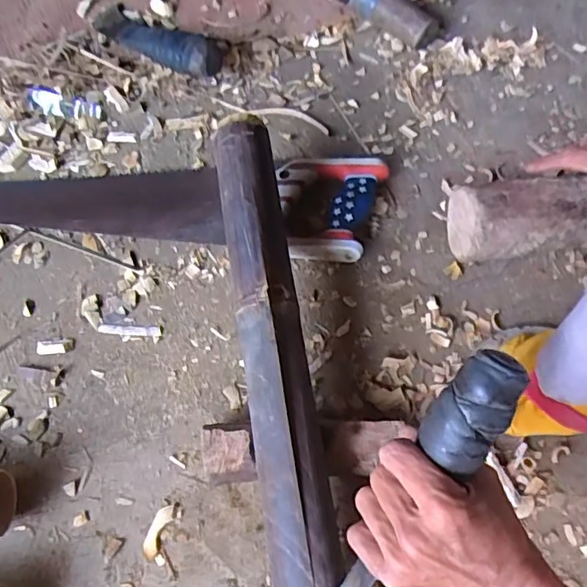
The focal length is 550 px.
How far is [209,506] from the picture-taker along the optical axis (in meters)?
0.449

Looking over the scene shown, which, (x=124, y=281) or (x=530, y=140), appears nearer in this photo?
(x=124, y=281)

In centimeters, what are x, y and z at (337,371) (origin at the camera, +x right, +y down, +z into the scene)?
(4.0, 7.2, 50.4)

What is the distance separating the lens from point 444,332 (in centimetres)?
52.0

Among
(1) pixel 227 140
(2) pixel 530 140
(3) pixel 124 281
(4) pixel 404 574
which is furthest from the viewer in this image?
(2) pixel 530 140

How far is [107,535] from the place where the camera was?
437 millimetres

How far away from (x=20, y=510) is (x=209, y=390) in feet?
0.606

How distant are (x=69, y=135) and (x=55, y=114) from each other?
0.027 m

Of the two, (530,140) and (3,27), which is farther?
(3,27)

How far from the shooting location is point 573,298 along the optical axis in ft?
1.784

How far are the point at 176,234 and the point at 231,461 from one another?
237 millimetres

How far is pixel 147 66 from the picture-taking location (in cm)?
64.1

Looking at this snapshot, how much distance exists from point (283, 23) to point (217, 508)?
0.559m

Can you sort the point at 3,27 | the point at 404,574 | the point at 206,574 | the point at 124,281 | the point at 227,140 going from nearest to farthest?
the point at 404,574
the point at 206,574
the point at 227,140
the point at 124,281
the point at 3,27

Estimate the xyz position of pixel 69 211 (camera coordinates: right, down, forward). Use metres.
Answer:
(-0.230, -0.083, 0.558)

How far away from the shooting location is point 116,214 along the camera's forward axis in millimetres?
563

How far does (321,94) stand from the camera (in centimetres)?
64.1

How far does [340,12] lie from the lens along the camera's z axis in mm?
687

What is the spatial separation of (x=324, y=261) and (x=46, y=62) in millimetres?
393

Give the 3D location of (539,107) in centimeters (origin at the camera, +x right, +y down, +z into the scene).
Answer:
(27.0, -20.4, 63.3)

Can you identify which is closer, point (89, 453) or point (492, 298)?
point (89, 453)

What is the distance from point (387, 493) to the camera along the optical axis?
313 mm

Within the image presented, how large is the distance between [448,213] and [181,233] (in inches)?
10.45
